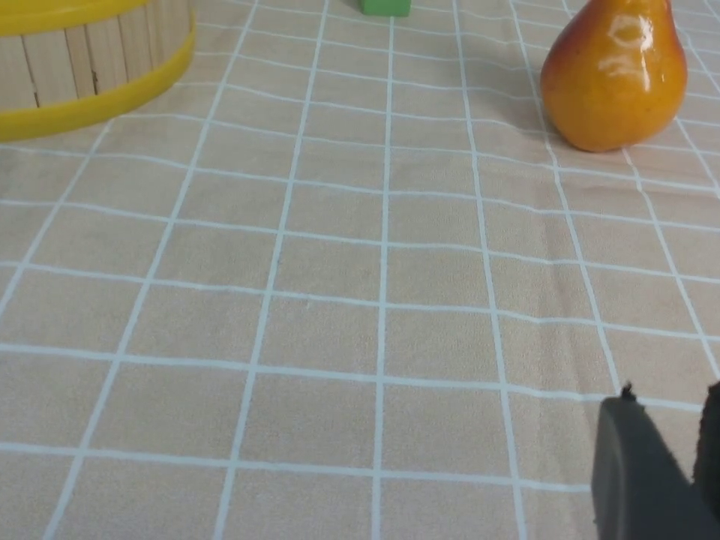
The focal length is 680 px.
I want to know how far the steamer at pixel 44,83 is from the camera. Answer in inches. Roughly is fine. Around 13 inches.
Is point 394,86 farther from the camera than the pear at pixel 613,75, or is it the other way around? Point 394,86.
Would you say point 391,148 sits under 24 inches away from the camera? Yes.
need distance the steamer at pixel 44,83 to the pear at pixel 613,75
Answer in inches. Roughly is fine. Around 11 inches.
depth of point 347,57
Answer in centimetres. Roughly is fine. Around 45 centimetres.
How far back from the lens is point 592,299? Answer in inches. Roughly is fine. Around 12 inches.
